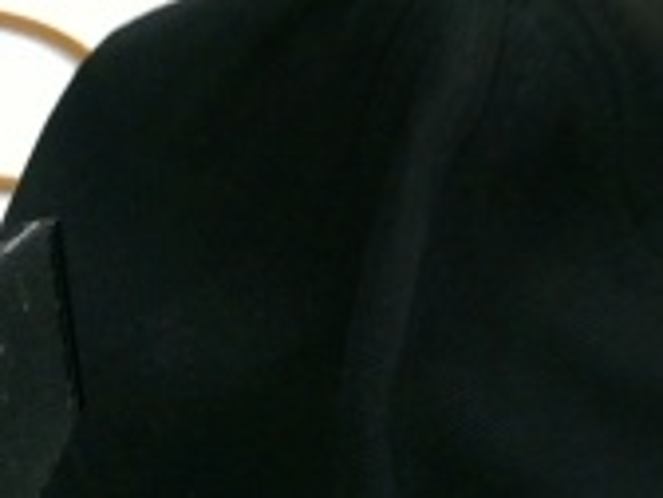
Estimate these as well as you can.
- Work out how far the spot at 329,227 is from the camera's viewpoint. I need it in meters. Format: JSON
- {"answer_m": 0.120}
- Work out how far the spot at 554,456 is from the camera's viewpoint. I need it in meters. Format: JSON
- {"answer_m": 0.128}
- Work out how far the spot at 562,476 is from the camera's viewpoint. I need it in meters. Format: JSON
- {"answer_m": 0.128}
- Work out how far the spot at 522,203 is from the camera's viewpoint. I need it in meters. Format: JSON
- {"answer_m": 0.122}
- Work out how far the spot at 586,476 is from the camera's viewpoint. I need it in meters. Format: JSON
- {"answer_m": 0.129}
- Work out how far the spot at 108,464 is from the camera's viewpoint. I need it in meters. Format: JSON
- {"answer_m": 0.136}
